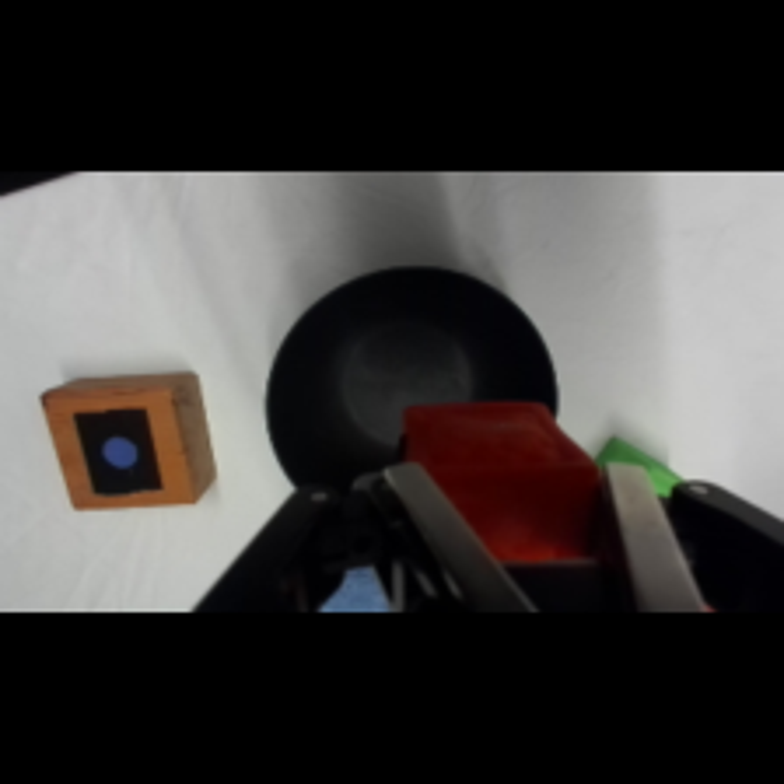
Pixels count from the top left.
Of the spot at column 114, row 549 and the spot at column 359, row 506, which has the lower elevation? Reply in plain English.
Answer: It's the spot at column 114, row 549.
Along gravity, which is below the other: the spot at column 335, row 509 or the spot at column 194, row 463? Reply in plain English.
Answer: It's the spot at column 194, row 463.
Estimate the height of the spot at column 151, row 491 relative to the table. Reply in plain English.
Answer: Its height is 3.7 cm.
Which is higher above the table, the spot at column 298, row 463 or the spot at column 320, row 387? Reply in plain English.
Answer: It's the spot at column 298, row 463.
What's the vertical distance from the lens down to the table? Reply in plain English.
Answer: The camera is at 30.1 cm.
